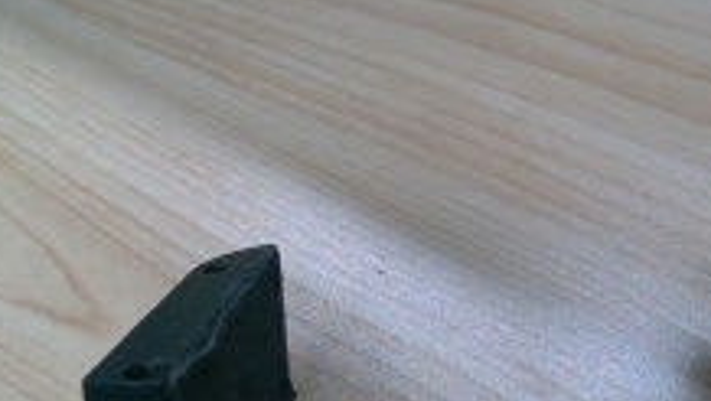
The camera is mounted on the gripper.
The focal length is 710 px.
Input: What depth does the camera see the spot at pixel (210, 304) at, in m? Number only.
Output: 0.077
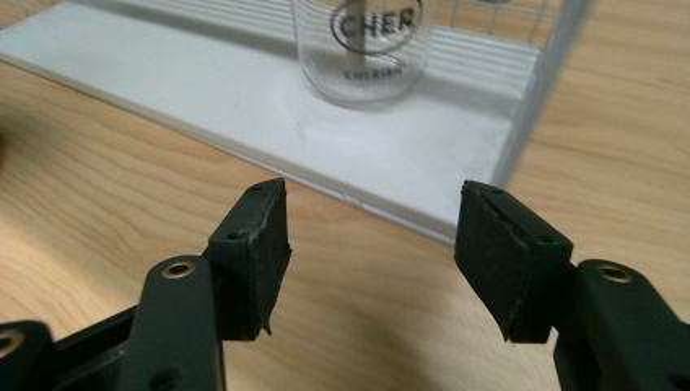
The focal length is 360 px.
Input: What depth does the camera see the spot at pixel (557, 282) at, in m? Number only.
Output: 0.072
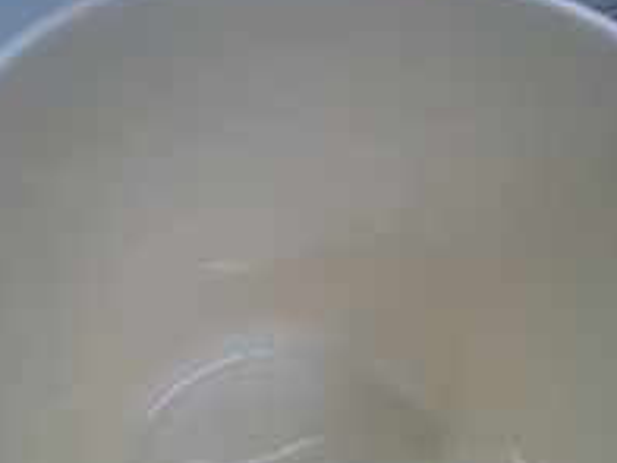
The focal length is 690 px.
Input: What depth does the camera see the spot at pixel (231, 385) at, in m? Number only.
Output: 0.126
